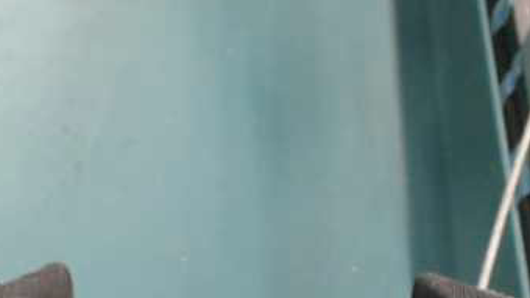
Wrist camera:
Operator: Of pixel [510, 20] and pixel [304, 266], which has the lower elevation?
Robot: pixel [304, 266]
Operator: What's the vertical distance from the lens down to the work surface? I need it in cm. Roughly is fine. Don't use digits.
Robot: twenty-four centimetres
